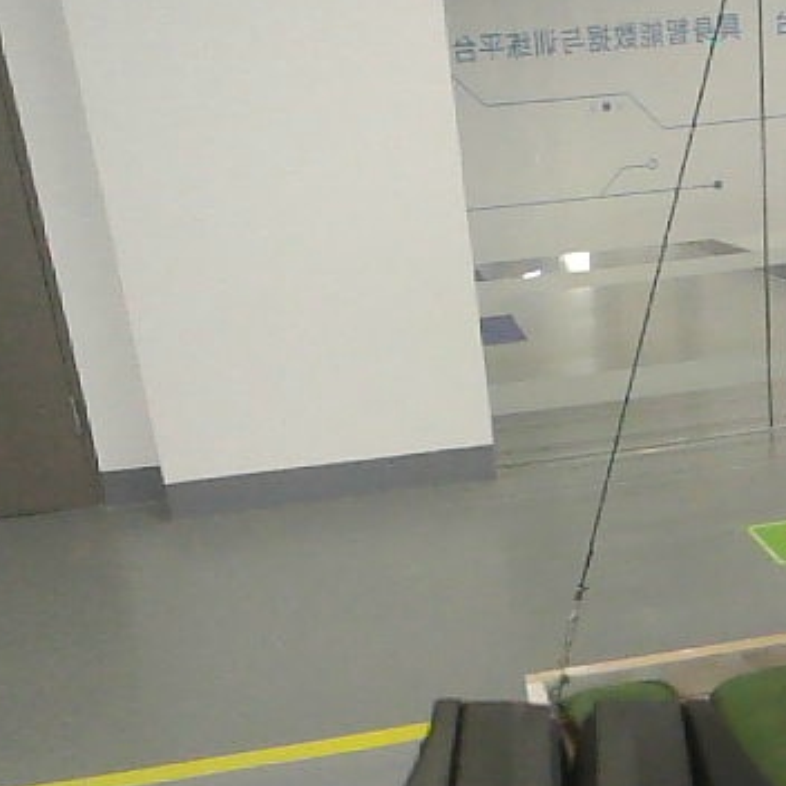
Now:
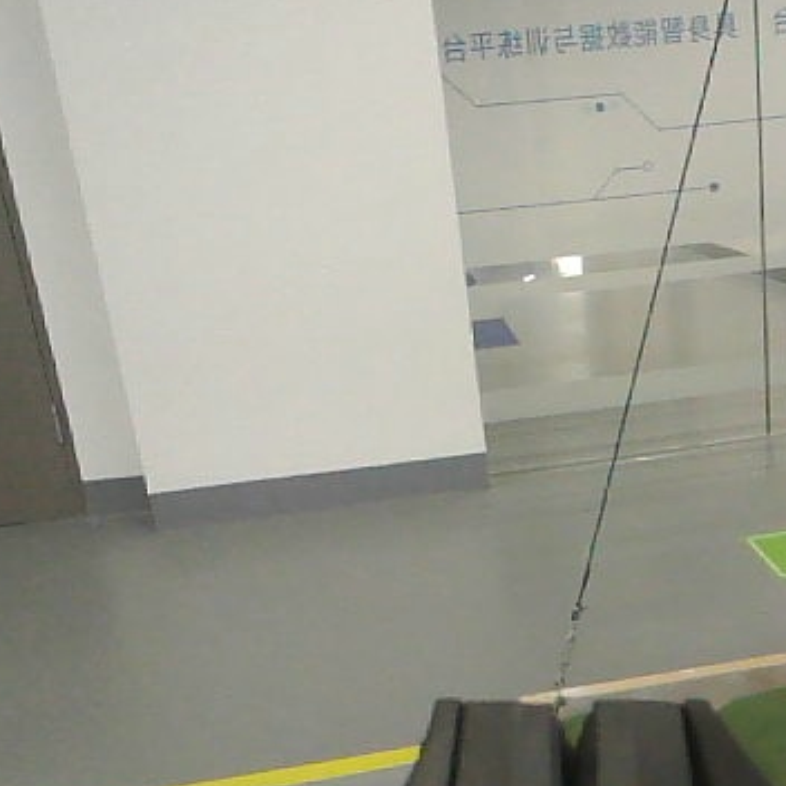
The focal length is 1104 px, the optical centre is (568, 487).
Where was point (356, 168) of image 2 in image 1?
[367, 166]
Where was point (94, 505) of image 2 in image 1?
[112, 495]
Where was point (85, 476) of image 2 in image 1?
[103, 467]
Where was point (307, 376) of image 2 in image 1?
[318, 369]
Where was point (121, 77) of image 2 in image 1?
[139, 77]
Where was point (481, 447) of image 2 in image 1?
[488, 439]
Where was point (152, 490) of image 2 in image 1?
[169, 480]
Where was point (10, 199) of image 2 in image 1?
[30, 196]
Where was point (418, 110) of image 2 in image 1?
[428, 109]
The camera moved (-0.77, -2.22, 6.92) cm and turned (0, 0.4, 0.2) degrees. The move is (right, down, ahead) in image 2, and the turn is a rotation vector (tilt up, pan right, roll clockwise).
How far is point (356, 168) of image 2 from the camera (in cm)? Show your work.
In image 1: (367, 166)
Lens distortion: small
Corrected for the turn = (367, 166) rotated by (0, -0.4, -0.2) degrees = (358, 166)
Shift in x = 358 - 356 = 2 px, too small to triangulate
Estimated depth ≈ 300.2 cm
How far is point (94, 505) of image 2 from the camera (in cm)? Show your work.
In image 1: (112, 495)
Lens distortion: small
Corrected for the turn = (112, 495) rotated by (0, -0.4, -0.2) degrees = (103, 497)
Shift in x = 103 - 94 = 9 px, too small to triangulate
Estimated depth ≈ 340.1 cm
